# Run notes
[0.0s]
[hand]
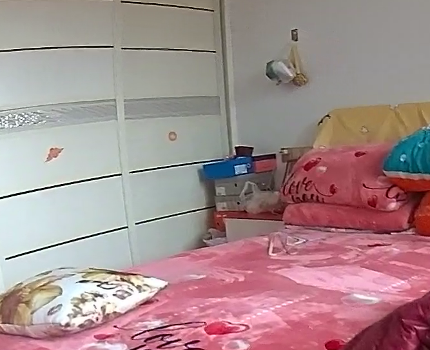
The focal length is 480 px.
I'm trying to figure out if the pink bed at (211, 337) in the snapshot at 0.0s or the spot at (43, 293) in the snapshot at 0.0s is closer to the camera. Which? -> The pink bed at (211, 337) in the snapshot at 0.0s, I think.
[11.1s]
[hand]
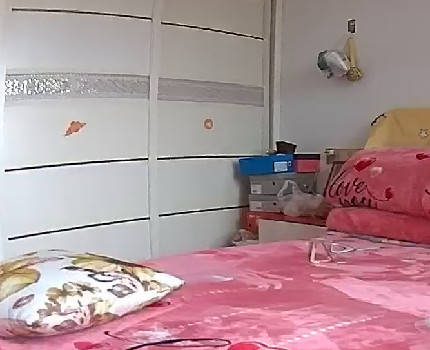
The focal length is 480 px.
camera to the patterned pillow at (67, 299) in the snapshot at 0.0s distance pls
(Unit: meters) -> Maybe 0.98 m.
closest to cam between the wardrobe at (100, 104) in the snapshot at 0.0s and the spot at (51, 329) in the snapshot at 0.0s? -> I'd say the spot at (51, 329) in the snapshot at 0.0s.
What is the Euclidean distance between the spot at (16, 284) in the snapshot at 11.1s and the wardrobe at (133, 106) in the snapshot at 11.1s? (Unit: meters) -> Looks like 1.83 m.
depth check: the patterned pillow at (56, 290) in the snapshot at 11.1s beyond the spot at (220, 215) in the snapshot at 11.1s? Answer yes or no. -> no
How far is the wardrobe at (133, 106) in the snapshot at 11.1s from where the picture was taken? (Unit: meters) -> It's roughly 2.48 m from the lens.
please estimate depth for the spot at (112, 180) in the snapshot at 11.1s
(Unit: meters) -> 2.41 m or so.
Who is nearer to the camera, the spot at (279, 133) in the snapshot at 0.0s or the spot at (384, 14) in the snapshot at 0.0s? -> That's the spot at (384, 14) in the snapshot at 0.0s.
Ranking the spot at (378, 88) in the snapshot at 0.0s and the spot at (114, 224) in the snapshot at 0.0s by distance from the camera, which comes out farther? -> Looks like the spot at (114, 224) in the snapshot at 0.0s.
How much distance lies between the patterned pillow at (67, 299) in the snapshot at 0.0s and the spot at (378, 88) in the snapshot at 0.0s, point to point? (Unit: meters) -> Roughly 1.87 m.
